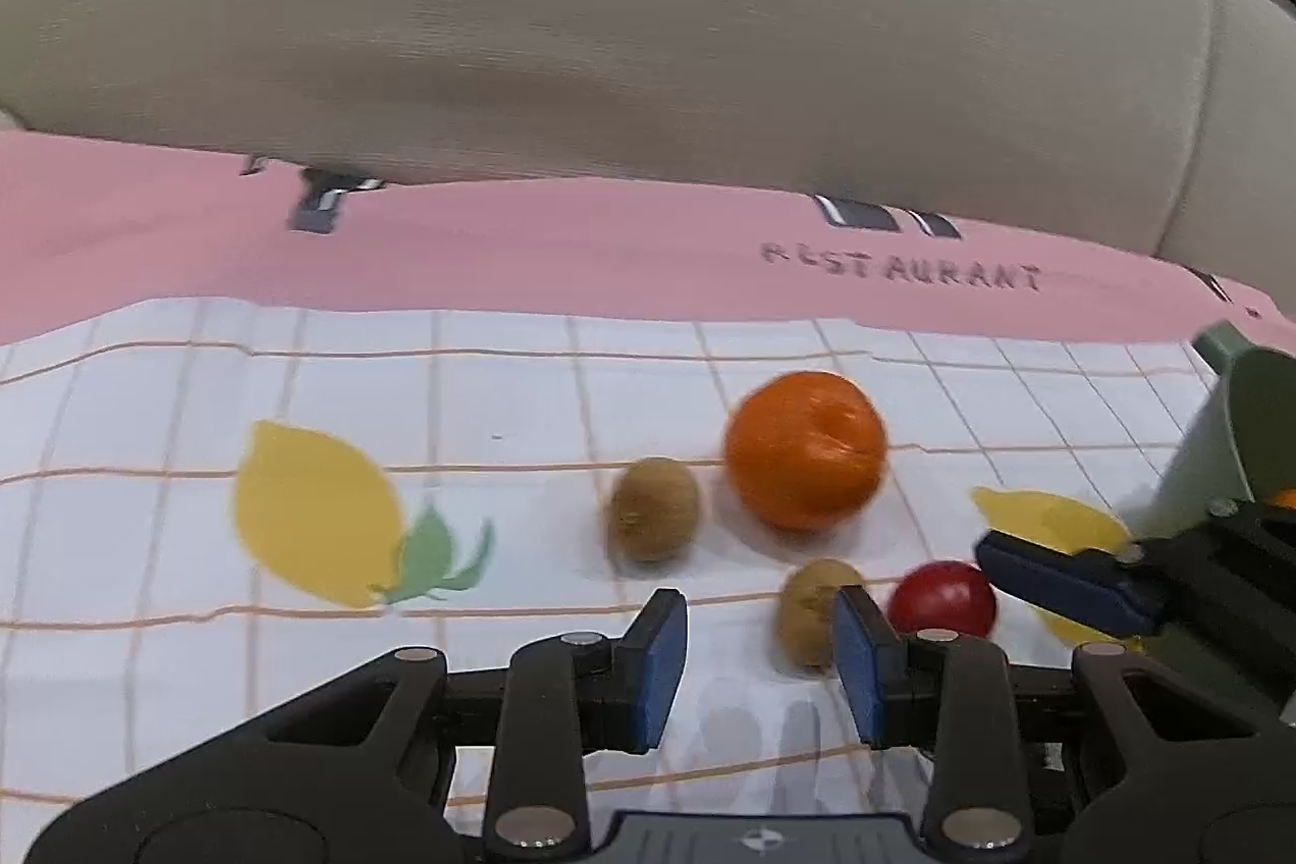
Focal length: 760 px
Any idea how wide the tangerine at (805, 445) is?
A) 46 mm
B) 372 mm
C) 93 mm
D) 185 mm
A)
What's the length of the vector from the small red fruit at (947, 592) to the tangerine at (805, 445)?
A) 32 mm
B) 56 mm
B)
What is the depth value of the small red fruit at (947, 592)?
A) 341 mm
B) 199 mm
B)
